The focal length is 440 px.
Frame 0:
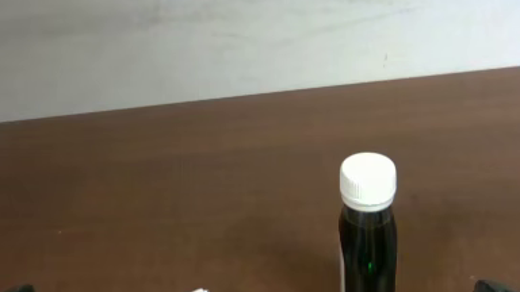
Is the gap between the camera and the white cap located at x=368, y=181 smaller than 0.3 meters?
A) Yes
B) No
A) Yes
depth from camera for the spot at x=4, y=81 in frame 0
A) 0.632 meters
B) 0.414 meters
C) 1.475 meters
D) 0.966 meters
A) 0.632 meters
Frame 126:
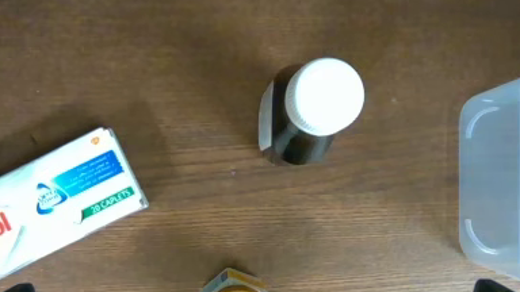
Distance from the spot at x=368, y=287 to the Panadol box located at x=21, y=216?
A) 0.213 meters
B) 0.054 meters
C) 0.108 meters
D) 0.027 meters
A) 0.213 meters
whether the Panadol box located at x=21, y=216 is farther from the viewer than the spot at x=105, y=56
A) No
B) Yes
A) No
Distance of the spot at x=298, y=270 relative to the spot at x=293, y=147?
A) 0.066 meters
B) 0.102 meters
B) 0.102 meters
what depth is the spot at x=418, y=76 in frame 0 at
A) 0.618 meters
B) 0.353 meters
A) 0.618 meters
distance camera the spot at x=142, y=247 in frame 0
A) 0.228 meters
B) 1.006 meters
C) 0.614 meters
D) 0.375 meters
D) 0.375 meters
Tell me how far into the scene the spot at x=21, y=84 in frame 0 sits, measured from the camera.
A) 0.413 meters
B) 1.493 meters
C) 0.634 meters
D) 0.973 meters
C) 0.634 meters
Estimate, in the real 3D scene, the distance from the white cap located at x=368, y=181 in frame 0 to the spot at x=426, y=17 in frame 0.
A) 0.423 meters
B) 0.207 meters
A) 0.423 meters
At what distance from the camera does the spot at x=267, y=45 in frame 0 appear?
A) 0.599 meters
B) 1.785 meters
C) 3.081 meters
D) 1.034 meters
A) 0.599 meters
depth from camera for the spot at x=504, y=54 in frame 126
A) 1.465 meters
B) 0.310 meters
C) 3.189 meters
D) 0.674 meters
B) 0.310 meters
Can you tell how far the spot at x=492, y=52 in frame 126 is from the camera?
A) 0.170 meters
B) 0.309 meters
B) 0.309 meters
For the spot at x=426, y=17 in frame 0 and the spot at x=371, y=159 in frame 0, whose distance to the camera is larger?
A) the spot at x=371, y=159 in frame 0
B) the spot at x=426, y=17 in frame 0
B) the spot at x=426, y=17 in frame 0
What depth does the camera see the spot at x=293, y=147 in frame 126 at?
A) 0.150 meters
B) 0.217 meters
B) 0.217 meters
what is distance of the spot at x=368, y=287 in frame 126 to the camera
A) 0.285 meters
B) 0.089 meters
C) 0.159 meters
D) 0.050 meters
A) 0.285 meters
